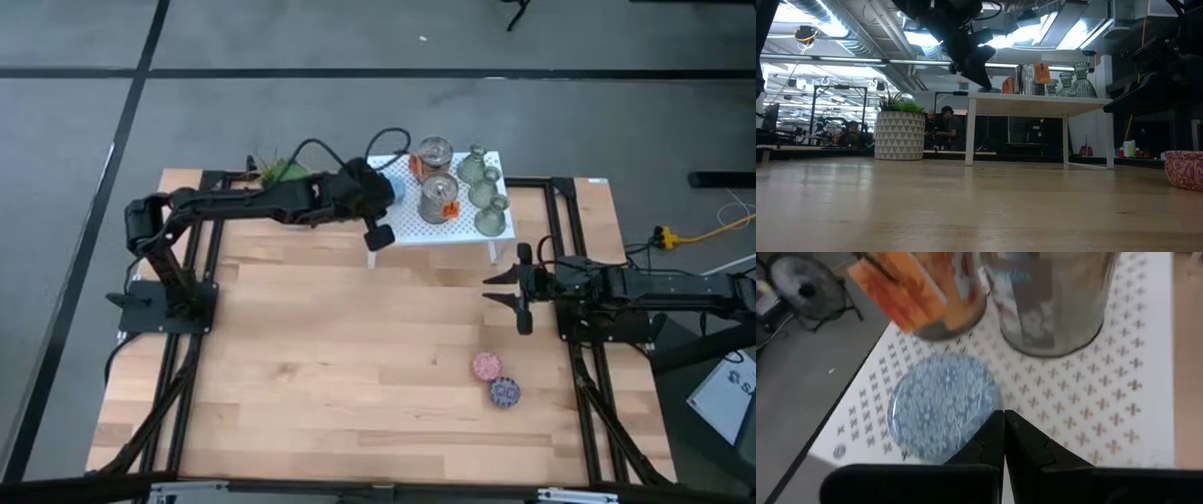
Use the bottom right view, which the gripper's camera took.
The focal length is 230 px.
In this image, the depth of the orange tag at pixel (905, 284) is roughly 13.3 cm.
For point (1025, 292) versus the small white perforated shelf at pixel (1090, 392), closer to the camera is point (1025, 292).
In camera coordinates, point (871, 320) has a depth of 191.4 cm.
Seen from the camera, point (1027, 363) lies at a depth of 16.4 cm.
